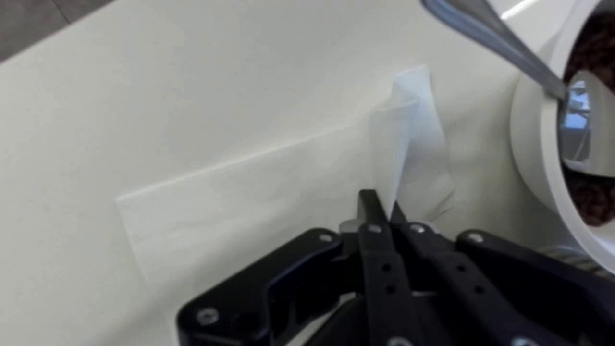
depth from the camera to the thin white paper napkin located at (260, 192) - 177 millimetres
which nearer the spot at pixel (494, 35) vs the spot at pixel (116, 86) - the spot at pixel (494, 35)
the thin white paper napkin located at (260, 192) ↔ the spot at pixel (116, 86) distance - 81 millimetres
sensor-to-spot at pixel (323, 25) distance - 176 millimetres
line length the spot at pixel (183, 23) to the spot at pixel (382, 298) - 147 millimetres
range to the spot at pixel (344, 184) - 186 millimetres
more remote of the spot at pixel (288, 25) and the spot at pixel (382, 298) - the spot at pixel (288, 25)
